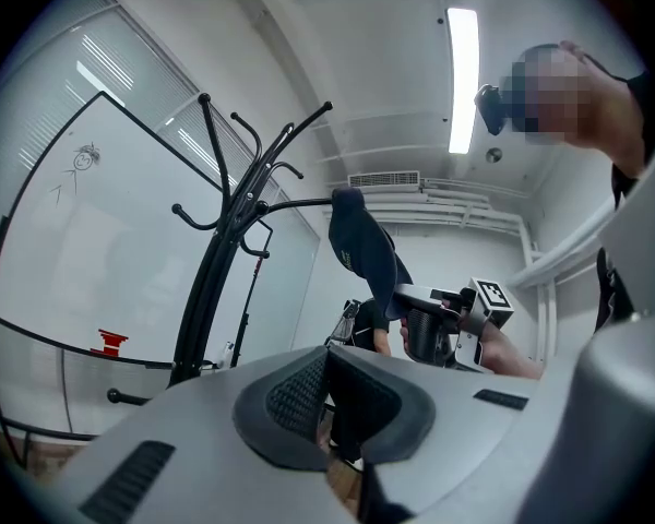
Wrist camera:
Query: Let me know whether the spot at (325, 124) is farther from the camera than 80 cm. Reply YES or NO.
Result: YES.
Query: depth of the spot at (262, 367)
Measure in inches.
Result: 2.9 in.
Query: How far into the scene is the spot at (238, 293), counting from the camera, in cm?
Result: 84.3 cm.
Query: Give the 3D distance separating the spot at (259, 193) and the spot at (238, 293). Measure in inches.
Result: 27.4 in.
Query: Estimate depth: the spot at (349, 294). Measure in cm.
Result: 210.7 cm.
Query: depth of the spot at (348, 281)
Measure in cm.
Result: 218.3 cm.
